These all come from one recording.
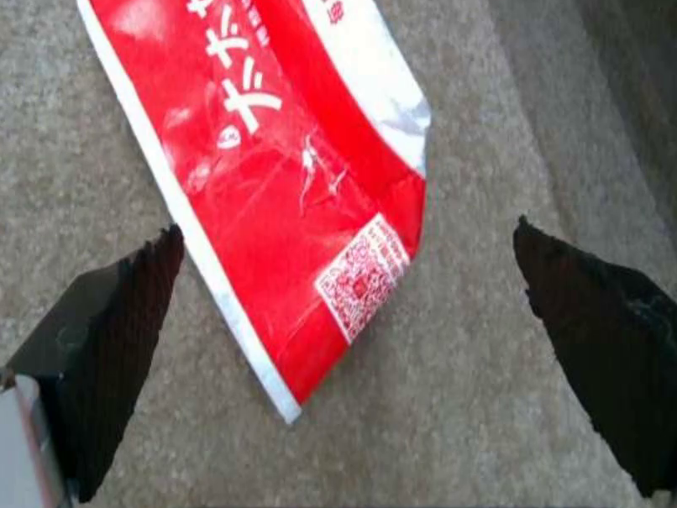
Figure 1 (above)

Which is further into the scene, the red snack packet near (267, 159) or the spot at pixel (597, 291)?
red snack packet near (267, 159)
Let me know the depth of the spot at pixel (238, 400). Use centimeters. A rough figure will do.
16
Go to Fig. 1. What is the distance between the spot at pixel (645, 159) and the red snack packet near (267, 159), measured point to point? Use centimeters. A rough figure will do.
34
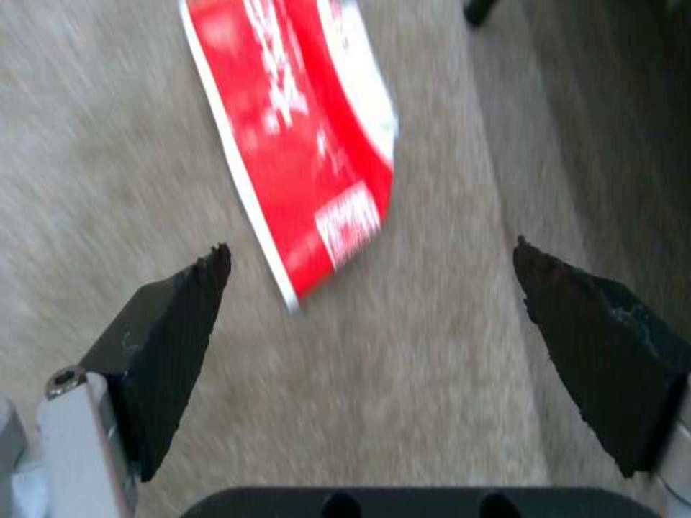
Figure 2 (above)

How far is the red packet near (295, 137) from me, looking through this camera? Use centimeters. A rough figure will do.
23
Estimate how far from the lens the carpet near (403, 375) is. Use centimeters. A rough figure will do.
24
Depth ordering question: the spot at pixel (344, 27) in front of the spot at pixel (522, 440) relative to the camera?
yep
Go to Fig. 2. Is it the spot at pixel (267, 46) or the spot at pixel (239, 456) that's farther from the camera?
spot at pixel (267, 46)
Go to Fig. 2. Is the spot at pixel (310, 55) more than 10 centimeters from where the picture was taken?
yep
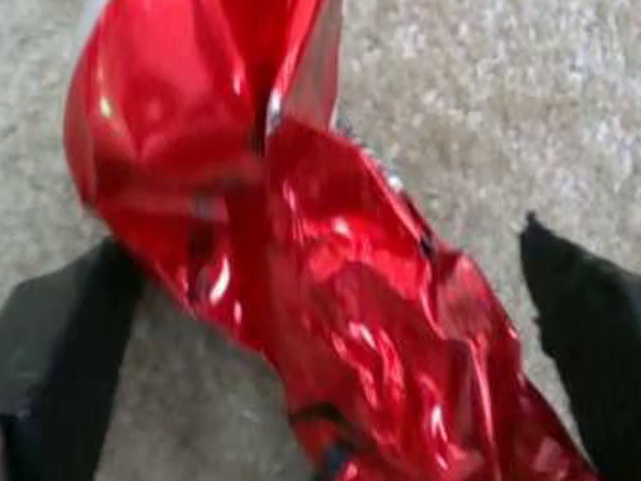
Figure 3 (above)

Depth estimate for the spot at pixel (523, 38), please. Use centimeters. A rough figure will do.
16
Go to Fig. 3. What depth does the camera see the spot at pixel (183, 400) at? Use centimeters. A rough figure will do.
12
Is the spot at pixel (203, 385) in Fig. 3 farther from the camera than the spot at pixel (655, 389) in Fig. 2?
yep
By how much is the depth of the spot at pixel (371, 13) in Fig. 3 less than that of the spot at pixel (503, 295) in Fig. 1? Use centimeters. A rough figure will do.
9
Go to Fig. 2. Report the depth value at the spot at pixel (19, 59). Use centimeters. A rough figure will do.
19
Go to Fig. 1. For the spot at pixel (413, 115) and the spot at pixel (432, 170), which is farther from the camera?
spot at pixel (432, 170)
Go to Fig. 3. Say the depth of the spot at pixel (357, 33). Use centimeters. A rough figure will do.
14
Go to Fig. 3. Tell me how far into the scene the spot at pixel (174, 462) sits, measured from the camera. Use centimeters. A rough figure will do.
12
